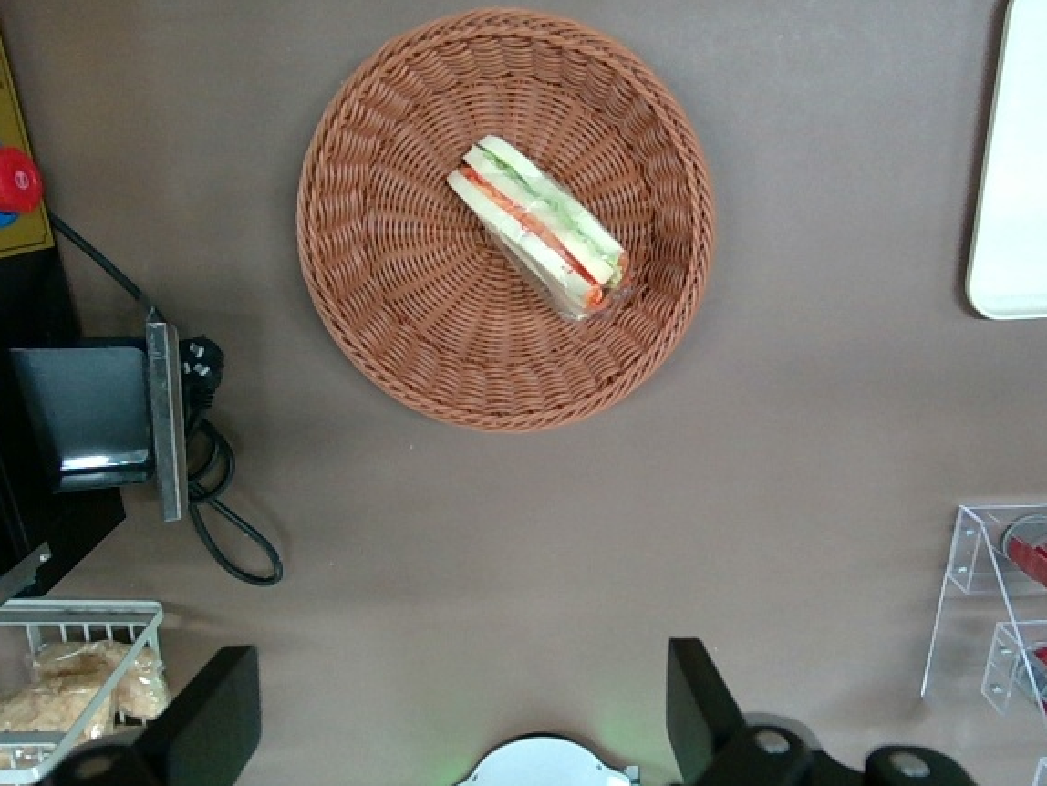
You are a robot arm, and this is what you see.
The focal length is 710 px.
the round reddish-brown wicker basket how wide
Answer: 29.1 cm
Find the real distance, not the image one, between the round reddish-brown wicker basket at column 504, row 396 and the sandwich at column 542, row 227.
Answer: 15.2 cm
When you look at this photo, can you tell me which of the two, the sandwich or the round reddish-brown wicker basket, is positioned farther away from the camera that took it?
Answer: The round reddish-brown wicker basket
